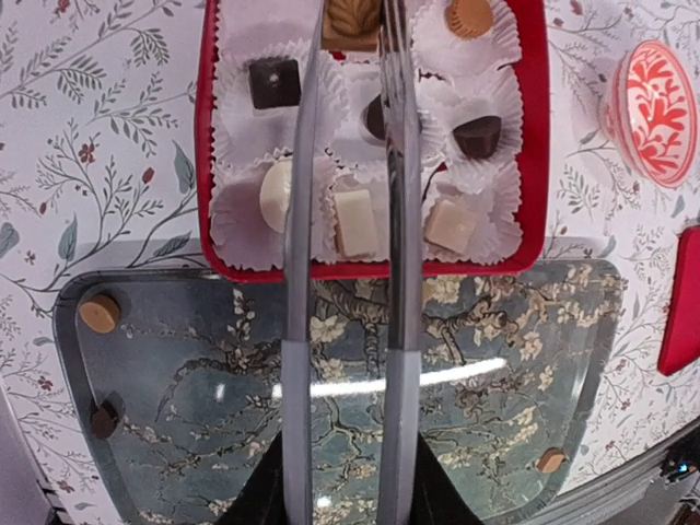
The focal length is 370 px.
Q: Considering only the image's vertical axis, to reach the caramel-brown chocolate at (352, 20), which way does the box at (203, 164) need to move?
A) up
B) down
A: A
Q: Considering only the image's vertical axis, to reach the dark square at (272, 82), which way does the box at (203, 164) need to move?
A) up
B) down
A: A
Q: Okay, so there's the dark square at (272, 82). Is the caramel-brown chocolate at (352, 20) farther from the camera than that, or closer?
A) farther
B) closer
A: B
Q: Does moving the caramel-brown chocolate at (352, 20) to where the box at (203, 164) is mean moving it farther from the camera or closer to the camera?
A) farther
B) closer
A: A
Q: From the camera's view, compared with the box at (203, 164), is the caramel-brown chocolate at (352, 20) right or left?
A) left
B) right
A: B
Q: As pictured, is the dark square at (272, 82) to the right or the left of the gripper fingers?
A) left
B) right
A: A
